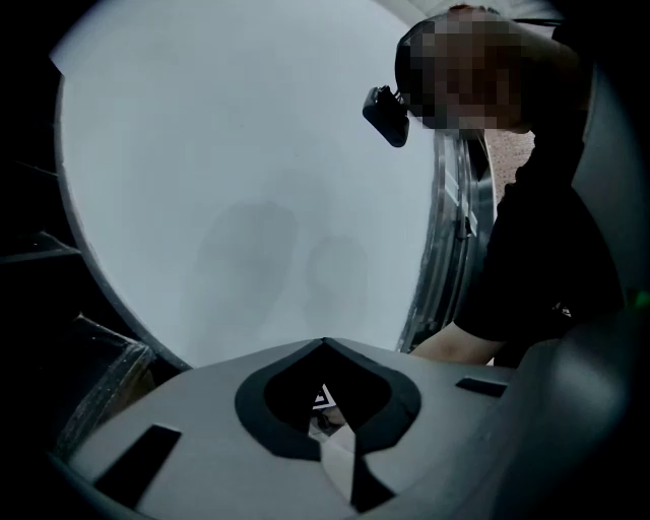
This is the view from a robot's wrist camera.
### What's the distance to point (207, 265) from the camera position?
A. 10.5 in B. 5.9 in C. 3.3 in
A

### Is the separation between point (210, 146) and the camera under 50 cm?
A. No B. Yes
B

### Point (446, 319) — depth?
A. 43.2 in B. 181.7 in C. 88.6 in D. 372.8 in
A

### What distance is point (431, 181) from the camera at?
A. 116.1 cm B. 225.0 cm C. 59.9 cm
C

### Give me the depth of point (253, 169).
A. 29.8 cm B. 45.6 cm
A

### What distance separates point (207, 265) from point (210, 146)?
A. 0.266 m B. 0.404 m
A

